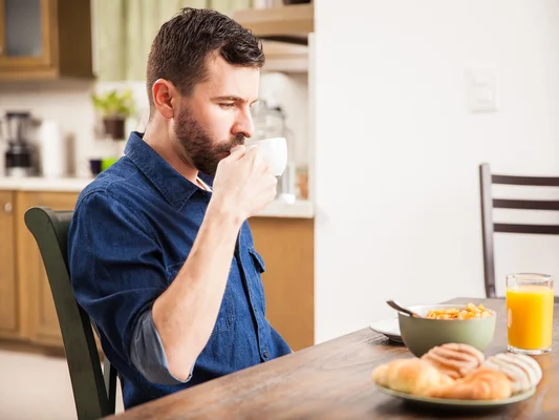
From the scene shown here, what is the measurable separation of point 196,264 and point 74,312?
20cm

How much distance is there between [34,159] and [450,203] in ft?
9.52

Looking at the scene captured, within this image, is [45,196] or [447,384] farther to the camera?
[45,196]

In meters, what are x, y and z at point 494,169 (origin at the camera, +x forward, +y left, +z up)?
(2.81, -0.72, 0.14)

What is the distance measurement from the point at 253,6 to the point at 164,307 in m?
3.09

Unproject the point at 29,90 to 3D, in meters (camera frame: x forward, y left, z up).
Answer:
(5.02, 1.48, 0.71)

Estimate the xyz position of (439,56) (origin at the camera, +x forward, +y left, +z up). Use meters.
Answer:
(2.87, -0.55, 0.52)

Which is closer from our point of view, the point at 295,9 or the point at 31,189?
the point at 295,9

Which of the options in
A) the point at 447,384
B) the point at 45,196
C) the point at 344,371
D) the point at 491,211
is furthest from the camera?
the point at 45,196

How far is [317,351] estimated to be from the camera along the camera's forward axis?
1.21 meters

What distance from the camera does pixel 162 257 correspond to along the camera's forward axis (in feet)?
4.33

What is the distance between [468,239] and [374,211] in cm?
35

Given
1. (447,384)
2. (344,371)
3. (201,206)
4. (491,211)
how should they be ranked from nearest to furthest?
1. (447,384)
2. (344,371)
3. (201,206)
4. (491,211)

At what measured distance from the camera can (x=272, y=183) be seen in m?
1.36

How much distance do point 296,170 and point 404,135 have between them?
39.5 inches

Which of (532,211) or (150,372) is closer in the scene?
(150,372)

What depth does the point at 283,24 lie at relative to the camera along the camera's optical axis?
3.12m

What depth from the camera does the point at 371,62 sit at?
2.98 meters

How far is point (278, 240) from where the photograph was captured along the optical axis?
3268 mm

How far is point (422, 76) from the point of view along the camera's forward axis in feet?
9.50

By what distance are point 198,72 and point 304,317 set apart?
6.29 feet

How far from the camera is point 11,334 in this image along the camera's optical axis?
175 inches

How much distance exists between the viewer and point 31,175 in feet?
15.9
